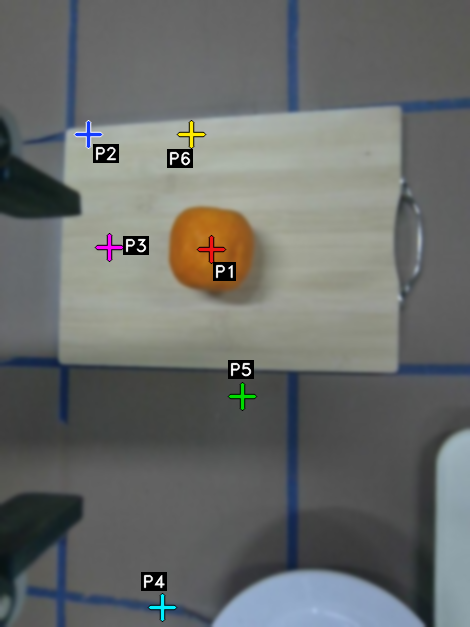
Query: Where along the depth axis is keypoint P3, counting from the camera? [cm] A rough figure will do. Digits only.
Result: 43
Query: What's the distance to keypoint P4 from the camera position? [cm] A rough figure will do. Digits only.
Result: 42
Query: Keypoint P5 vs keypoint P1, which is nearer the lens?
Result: keypoint P1
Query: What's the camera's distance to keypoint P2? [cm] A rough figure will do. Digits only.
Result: 44
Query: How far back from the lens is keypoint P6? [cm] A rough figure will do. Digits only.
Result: 42
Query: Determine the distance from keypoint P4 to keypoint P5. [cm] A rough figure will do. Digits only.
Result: 21
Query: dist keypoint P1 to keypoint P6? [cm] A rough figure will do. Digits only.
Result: 13
